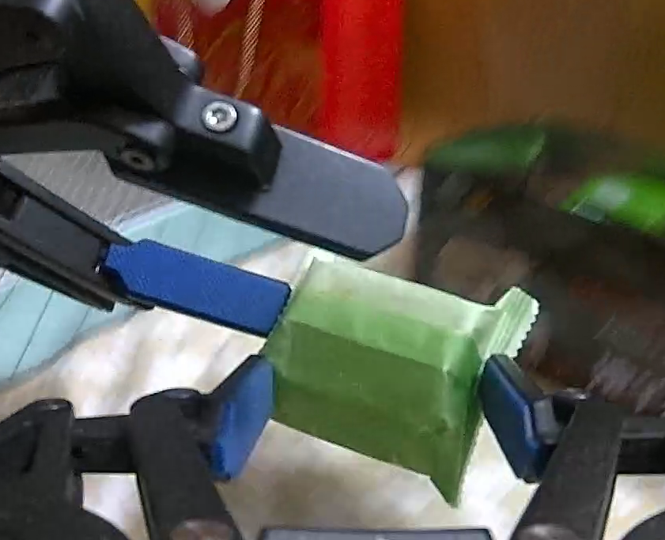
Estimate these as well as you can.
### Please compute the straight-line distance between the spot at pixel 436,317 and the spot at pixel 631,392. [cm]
The vector from the spot at pixel 436,317 to the spot at pixel 631,392 has a length of 12.4 cm.

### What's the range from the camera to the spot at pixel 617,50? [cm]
The range from the camera to the spot at pixel 617,50 is 33.8 cm.

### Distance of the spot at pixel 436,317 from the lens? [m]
The spot at pixel 436,317 lies at roughly 0.132 m from the camera.

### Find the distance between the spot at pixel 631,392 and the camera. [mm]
The spot at pixel 631,392 appears at a camera distance of 205 mm.

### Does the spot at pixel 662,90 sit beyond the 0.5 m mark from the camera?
No.

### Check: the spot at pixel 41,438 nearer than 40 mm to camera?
No.

